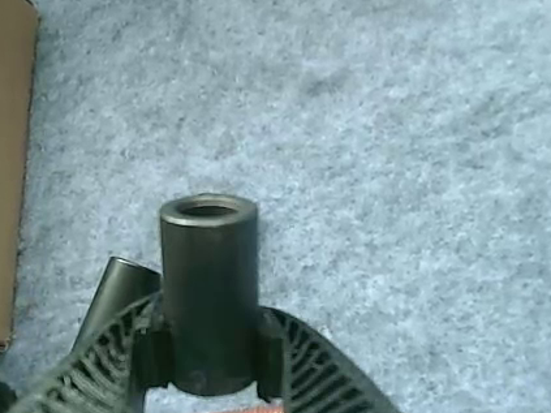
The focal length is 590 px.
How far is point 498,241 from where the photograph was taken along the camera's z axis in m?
0.168

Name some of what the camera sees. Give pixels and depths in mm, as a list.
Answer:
- black sleeve (206, 257): 107 mm

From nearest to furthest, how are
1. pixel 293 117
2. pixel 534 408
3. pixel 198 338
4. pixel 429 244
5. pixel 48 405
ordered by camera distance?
pixel 48 405, pixel 198 338, pixel 534 408, pixel 429 244, pixel 293 117

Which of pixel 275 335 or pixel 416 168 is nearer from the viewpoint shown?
pixel 275 335

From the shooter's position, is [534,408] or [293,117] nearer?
[534,408]

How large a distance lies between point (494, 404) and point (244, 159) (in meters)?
0.106

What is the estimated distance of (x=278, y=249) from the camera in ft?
0.616

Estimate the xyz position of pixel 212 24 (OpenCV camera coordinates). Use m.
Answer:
(-0.024, -0.070, 0.225)

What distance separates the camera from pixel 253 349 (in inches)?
4.60

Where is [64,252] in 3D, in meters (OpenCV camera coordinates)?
(-0.078, 0.017, 0.213)

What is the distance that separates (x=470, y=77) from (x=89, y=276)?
144 mm

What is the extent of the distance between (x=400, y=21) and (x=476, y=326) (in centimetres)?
10.2

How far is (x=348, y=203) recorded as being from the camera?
18.5cm

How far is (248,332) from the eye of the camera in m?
0.115

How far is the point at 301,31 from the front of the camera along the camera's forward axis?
0.691 feet

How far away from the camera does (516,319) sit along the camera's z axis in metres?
0.160

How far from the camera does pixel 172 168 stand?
0.688 ft

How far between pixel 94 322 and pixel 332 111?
0.103 meters
